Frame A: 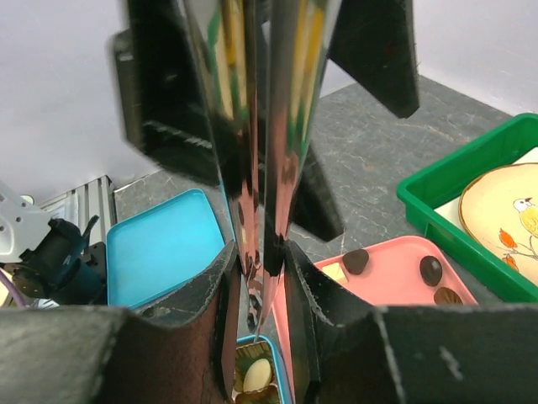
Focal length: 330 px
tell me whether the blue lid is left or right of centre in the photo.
left
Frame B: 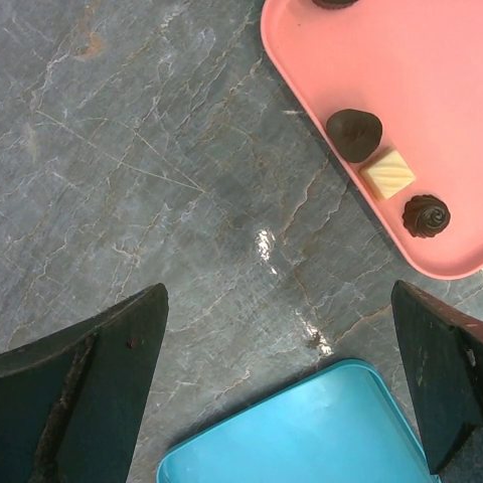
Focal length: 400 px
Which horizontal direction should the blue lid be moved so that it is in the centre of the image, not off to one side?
left
